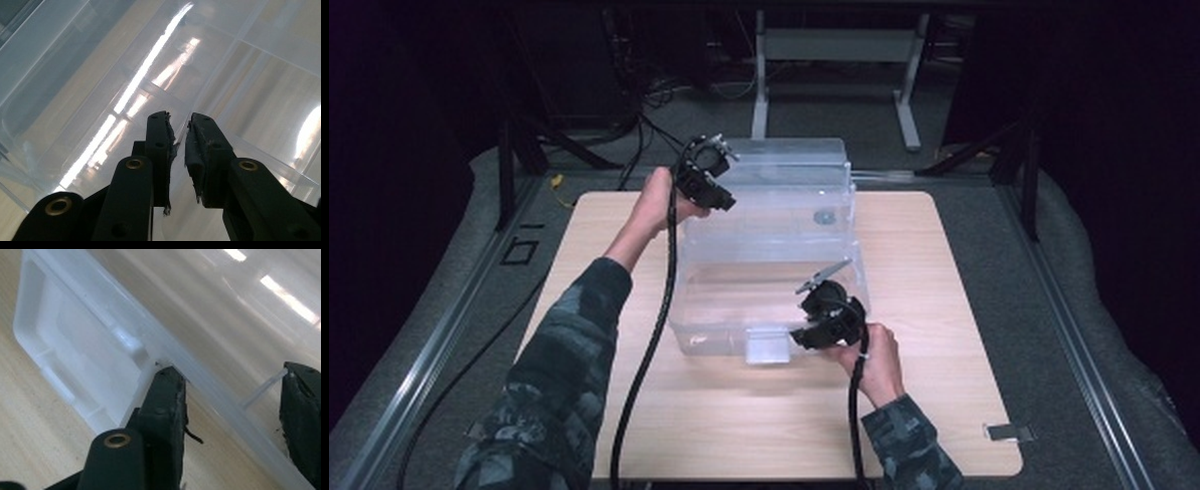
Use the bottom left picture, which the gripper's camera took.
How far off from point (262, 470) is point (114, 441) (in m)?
0.117

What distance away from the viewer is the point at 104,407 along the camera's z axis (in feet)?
0.617

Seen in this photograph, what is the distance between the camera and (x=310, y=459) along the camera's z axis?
0.255 feet

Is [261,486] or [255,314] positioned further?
[255,314]

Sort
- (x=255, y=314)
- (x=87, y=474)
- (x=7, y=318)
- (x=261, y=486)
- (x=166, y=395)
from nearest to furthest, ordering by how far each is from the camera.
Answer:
(x=87, y=474) < (x=166, y=395) < (x=261, y=486) < (x=255, y=314) < (x=7, y=318)

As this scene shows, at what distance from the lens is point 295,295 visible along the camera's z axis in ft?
0.599

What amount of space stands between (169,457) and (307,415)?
0.127 ft

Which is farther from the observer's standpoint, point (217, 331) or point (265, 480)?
point (217, 331)

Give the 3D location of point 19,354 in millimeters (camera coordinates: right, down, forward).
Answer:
(-85, -9, 206)

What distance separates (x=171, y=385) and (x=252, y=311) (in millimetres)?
116

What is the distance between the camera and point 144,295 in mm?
201

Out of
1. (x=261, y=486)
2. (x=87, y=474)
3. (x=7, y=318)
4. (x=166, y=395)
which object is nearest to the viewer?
(x=87, y=474)

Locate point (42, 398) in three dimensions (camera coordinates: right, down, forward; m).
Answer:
(-0.068, 0.017, 0.195)

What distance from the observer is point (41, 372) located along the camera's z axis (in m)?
0.200

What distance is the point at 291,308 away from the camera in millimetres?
181

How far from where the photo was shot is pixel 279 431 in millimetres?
164

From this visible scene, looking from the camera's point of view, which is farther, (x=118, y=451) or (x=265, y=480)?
(x=265, y=480)

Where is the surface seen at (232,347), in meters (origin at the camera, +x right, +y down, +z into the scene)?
(0.043, -0.013, 0.181)

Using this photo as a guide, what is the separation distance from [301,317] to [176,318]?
76 mm

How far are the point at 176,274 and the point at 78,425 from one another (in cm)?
10.9

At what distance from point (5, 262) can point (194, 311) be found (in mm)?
134

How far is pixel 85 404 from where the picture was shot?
0.623 feet

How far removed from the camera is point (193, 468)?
16.9cm
